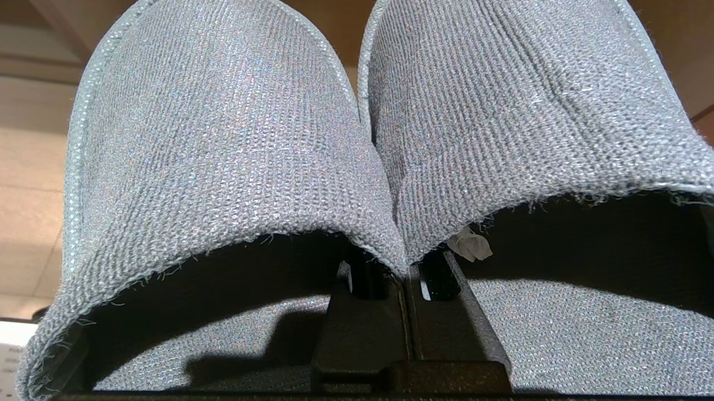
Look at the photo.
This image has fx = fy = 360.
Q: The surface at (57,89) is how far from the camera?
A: The depth of the surface at (57,89) is 77.8 centimeters.
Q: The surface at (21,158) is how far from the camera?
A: The depth of the surface at (21,158) is 71.7 centimeters.
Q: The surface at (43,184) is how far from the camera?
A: The depth of the surface at (43,184) is 69.9 centimeters.
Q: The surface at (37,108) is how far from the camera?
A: The depth of the surface at (37,108) is 75.9 centimeters.
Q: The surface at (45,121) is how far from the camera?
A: The depth of the surface at (45,121) is 74.9 centimeters.
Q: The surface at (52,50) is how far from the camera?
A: The depth of the surface at (52,50) is 71.6 centimeters.
